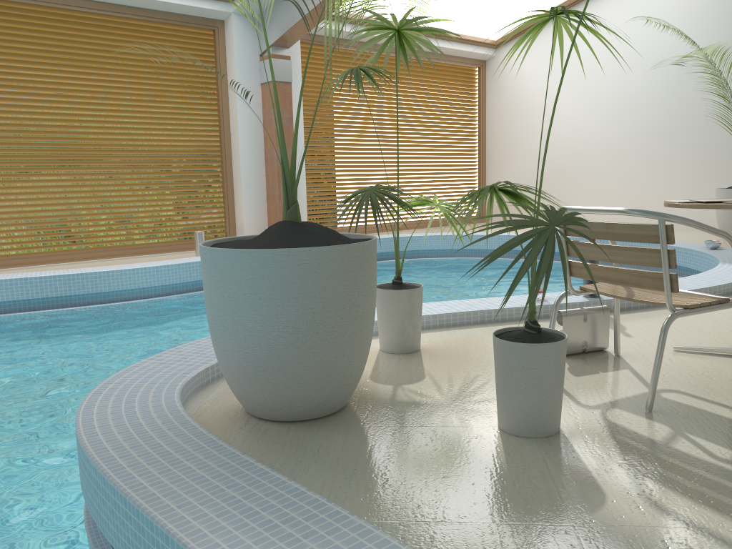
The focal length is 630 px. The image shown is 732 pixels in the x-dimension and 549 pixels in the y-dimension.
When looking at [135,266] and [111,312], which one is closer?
[111,312]

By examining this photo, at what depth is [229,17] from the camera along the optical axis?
8266mm

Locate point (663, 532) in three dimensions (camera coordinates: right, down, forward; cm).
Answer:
(72, 62, 153)

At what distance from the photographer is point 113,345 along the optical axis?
4523 mm

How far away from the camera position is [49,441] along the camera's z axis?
9.30 feet

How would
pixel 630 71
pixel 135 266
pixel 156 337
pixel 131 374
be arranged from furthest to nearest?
pixel 630 71
pixel 135 266
pixel 156 337
pixel 131 374

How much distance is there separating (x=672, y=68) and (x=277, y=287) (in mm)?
9104

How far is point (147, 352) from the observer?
4.30m

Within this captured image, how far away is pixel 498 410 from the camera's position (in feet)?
7.14

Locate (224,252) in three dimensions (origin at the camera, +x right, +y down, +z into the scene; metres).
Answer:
(-0.48, -0.07, 2.12)

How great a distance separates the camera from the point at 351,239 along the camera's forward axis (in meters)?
2.50

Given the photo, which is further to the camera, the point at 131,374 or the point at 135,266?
the point at 135,266

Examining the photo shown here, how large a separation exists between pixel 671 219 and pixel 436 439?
3.72 ft

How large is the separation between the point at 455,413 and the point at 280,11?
7.01 m

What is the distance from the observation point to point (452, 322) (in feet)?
12.2

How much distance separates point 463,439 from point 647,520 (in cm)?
65

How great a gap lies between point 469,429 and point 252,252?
95 cm

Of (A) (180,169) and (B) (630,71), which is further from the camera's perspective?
(B) (630,71)

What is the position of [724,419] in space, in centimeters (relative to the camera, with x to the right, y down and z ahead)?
(125, 51, 221)

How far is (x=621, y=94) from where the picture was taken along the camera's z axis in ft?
32.3

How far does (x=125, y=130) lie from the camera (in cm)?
799

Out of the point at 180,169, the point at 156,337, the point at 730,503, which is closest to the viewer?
the point at 730,503

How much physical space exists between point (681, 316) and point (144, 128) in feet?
23.9
